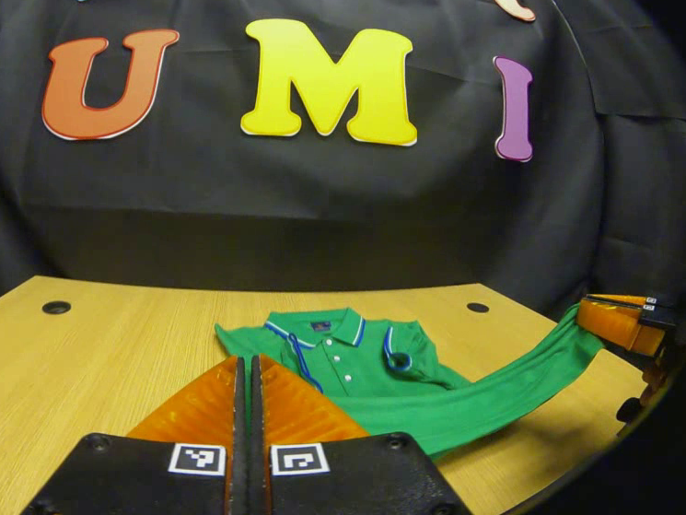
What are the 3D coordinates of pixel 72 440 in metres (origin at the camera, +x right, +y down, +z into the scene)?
(-0.248, 0.230, 0.147)

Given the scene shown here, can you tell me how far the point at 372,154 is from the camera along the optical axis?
0.559 m

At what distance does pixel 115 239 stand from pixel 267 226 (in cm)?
29.5

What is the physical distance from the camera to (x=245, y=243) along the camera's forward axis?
1.712 ft

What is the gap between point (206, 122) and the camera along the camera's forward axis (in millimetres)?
430

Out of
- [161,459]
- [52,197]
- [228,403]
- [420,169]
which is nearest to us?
[161,459]

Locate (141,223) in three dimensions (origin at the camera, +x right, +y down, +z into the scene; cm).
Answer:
(-35.8, -6.9, 43.7)

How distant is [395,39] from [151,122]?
0.588m

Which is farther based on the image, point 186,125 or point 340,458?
point 186,125

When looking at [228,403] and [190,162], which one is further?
[190,162]

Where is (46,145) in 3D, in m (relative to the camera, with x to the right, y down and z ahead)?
(-0.545, -0.253, 0.307)

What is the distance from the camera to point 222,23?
0.380 m

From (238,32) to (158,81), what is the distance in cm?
20.1

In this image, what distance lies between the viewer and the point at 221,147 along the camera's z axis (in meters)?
0.452

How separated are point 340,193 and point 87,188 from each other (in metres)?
0.482

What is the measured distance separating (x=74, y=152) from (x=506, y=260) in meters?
1.096

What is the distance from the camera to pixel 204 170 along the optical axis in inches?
17.73

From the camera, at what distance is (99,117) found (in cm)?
34.4

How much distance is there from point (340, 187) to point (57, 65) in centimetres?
68.7

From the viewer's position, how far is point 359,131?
532mm

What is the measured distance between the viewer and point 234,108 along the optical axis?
44.2cm

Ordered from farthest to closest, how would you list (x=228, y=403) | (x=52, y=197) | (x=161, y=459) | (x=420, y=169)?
(x=420, y=169) > (x=52, y=197) > (x=228, y=403) > (x=161, y=459)
